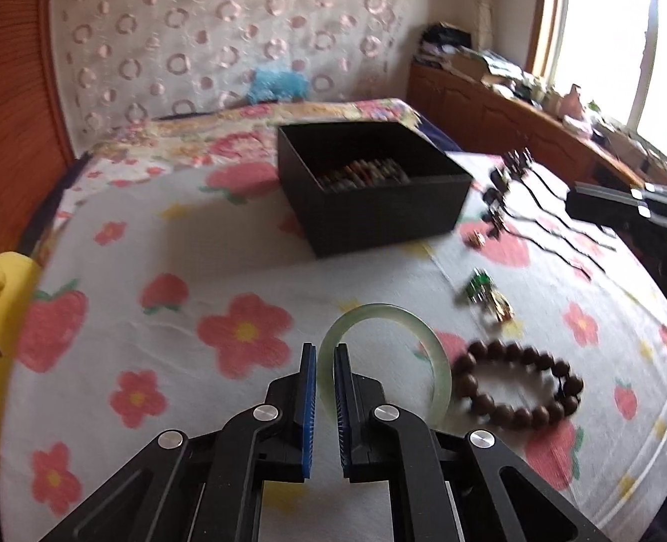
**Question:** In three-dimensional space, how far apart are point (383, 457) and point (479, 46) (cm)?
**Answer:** 232.1 cm

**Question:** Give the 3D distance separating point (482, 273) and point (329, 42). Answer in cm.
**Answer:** 206.5 cm

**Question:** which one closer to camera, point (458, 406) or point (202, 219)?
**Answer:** point (458, 406)

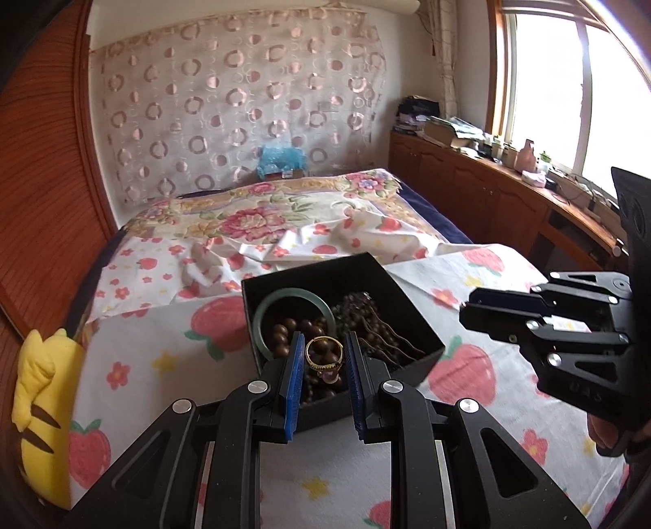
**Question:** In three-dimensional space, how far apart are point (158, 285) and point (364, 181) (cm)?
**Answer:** 109.5 cm

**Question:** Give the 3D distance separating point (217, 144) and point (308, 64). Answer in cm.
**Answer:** 92.3 cm

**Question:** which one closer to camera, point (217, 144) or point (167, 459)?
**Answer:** point (167, 459)

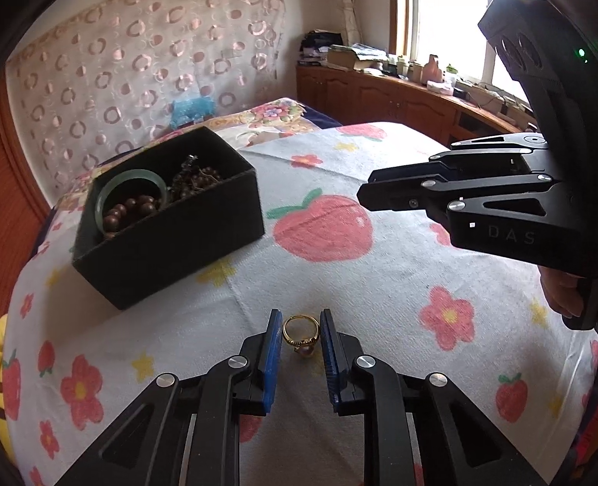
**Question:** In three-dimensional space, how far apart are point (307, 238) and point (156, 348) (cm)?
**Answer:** 12.8 cm

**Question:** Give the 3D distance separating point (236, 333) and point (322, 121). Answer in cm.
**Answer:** 116.9 cm

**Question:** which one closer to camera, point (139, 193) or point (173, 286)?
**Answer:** point (173, 286)

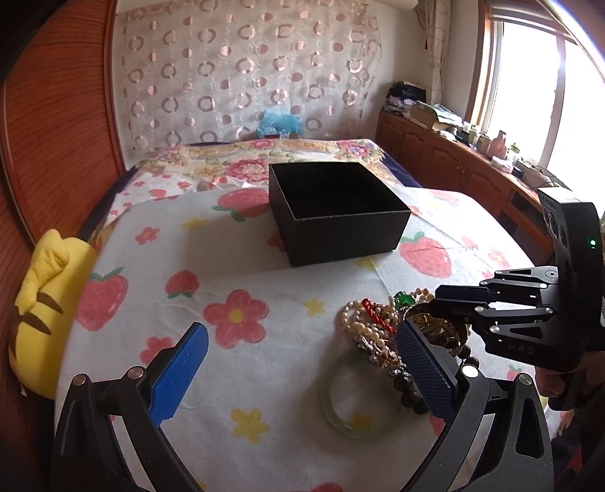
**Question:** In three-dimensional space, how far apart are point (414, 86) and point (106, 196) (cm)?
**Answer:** 241.8 cm

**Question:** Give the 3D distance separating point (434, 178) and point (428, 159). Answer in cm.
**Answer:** 16.1 cm

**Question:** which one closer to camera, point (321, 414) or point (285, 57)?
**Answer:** point (321, 414)

